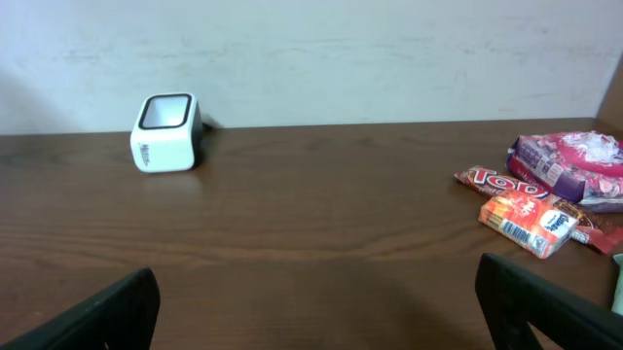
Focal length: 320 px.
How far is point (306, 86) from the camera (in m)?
0.574
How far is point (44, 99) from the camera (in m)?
0.578
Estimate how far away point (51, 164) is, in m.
0.509
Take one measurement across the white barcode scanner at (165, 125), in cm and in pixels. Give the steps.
Actual size ≈ 12.2 cm
Opposite edges: (164, 94), (168, 170)
Size in pixels = sqrt((168 - 164)^2 + (170 - 94)^2) = 76 px
